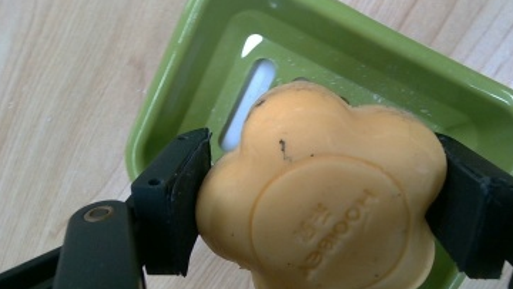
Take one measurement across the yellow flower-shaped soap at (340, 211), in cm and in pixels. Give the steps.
Real size ≈ 5.4 cm
Endpoints: (212, 172), (432, 240)
Apparent size = sqrt((432 - 212)^2 + (240 - 172)^2) = 230 px
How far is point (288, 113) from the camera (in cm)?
6.1
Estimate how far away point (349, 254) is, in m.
0.064
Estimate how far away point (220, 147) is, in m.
0.132
